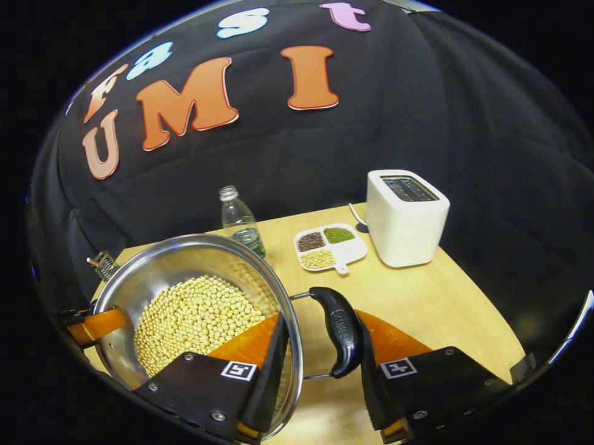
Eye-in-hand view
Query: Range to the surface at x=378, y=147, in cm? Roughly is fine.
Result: Around 60 cm.
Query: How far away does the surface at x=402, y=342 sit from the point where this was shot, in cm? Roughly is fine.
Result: Around 8 cm.
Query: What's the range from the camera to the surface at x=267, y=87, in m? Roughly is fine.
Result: Around 0.47 m.
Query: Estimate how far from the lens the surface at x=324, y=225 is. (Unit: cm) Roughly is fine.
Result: Around 55 cm.
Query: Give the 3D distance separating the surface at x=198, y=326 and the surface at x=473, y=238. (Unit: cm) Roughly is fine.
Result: Around 91 cm.
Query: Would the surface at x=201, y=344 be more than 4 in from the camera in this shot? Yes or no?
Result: Yes.
